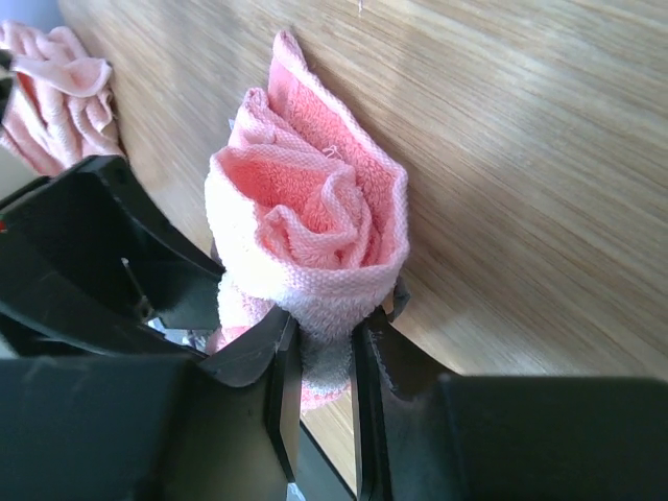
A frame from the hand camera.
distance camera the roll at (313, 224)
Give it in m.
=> about 0.124 m
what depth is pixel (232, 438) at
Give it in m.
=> about 0.049 m
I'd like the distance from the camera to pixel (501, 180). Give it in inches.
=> about 3.9 in
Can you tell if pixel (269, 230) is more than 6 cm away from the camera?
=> yes
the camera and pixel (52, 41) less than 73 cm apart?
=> yes
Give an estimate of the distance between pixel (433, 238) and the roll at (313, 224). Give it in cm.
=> about 3.7 cm
